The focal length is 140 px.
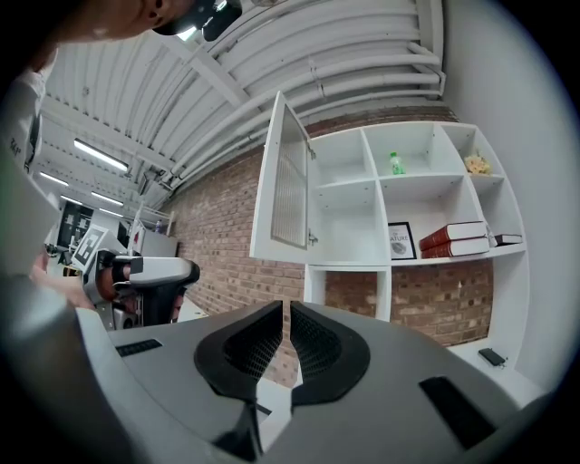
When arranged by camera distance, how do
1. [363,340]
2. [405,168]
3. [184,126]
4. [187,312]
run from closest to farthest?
[363,340]
[405,168]
[187,312]
[184,126]

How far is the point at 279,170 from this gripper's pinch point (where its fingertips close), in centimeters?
34.0

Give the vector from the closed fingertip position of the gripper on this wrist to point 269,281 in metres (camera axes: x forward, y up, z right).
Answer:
(0.806, -0.289, -0.122)

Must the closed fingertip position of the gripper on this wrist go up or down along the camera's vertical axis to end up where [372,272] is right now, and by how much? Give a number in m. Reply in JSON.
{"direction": "down", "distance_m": 0.157}

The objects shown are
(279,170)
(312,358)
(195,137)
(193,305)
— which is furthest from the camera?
(195,137)

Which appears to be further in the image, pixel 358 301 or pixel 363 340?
pixel 358 301

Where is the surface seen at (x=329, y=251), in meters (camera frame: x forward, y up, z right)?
(0.692, -0.101, 0.214)

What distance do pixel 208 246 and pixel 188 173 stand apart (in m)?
1.38

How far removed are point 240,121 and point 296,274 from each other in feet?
5.39

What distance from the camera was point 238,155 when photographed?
1.57 metres

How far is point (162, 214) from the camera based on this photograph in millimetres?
1939

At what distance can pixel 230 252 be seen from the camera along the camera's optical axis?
1167mm

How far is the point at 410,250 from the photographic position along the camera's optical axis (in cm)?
49.2

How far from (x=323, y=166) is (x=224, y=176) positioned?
1.32m

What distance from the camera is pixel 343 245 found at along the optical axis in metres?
0.67

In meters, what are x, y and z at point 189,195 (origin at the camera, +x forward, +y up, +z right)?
(2.048, 0.640, -1.711)

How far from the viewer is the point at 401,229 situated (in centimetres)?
54.9

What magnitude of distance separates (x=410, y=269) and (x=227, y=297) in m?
1.30

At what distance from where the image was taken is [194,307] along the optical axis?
3.666 feet

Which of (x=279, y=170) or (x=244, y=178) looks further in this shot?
(x=244, y=178)

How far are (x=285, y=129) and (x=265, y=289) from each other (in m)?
0.93

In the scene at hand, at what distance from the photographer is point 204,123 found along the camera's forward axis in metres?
1.38

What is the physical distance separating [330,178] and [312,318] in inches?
33.53

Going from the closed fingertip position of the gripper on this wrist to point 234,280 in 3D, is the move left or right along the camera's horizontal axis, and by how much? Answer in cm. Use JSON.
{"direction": "left", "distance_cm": 44.5}

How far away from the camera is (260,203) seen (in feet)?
0.94

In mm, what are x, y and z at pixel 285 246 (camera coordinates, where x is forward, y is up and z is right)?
(358, -39, -6)

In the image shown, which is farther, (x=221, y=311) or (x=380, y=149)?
(x=221, y=311)
